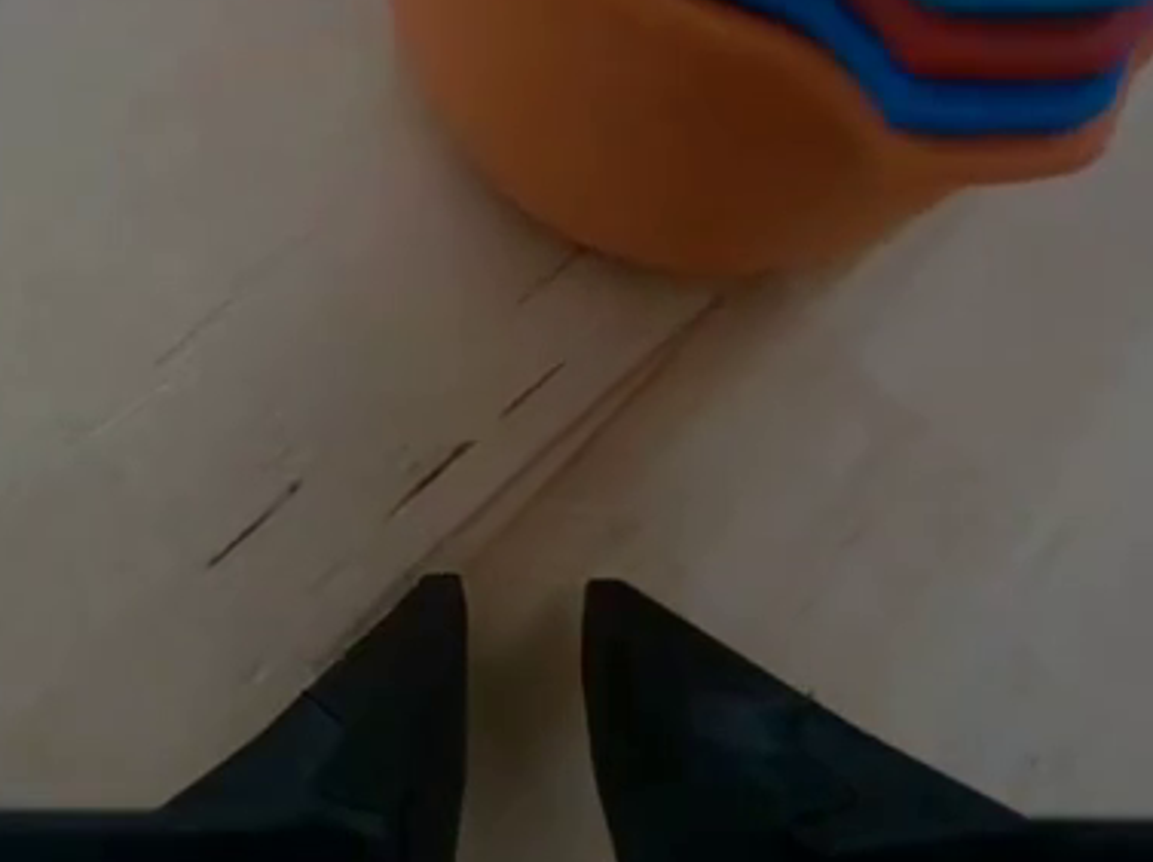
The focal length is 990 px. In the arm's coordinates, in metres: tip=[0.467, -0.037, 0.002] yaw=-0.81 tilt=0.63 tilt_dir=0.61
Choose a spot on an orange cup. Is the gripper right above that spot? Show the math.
Orange cup: pixel (659, 117)
Where the gripper would land: (532, 639)
Gap right in the image ≈ 0.006 m
Gap up in the image ≈ 0.045 m
Image right, in the arm's axes = (cos(yaw), sin(yaw)) = (cos(-0.81), sin(-0.81)) = (0.689, -0.724)
Image up, in the arm's axes = (-sin(yaw), cos(yaw)) = (0.724, 0.689)
Move = gap right × image right + gap up × image up = 0.006 × (0.689, -0.724) + 0.045 × (0.724, 0.689) = (0.037, 0.027) m
New position = tip + move = (0.467, -0.037) + (0.037, 0.027) = (0.504, -0.010) m
Length of the move = √(0.037² + 0.027²) = 0.046 m
Lined up (within 0.02 m)? 0.046 ≥ 0.02, so no
